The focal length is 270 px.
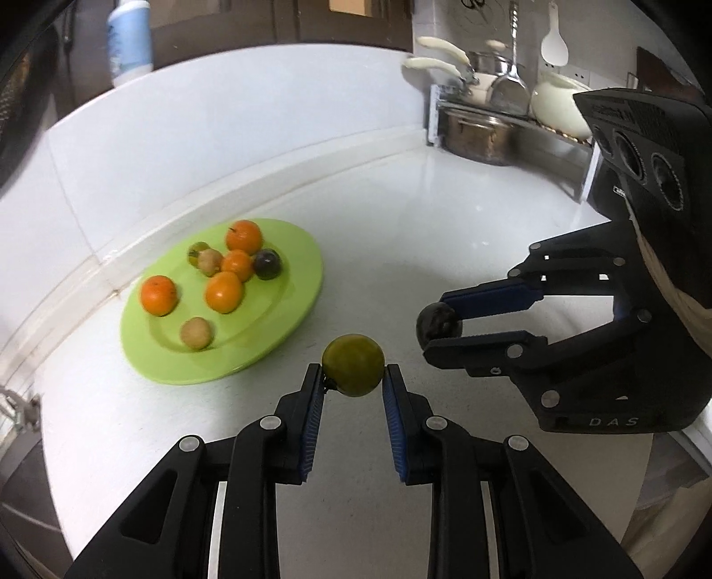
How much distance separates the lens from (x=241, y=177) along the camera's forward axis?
0.341m

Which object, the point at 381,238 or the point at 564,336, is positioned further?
the point at 381,238

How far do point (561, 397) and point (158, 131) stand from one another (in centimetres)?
41.8

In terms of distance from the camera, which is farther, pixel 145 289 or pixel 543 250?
pixel 145 289

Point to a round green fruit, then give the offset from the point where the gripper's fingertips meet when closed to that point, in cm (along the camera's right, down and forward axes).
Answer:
[353,363], offset (0.0, -0.9, -1.8)

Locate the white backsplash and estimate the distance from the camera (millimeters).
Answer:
(222, 133), 285 millimeters

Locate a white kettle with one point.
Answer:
(558, 104)

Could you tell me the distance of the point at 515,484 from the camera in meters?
0.049

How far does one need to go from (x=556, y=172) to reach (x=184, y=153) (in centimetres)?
83.3

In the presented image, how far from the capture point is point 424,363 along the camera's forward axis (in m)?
0.189

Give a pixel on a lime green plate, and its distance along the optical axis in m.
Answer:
(285,324), 0.197 m

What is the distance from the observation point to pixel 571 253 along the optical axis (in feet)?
0.387

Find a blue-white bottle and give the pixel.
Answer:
(129, 40)

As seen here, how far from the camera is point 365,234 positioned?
1.004 feet

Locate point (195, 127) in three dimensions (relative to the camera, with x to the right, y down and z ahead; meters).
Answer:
(-0.200, -0.222, 0.252)

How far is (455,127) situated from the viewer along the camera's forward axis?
0.492 m

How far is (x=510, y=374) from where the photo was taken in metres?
0.096

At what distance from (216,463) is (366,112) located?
0.554 metres

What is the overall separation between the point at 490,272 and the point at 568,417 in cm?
21.3

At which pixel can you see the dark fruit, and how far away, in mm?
(438,324), 139 mm

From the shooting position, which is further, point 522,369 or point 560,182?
point 560,182

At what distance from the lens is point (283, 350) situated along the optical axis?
202mm

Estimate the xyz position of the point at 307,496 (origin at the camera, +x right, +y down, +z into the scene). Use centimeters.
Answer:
(-2.7, 11.3, 12.9)
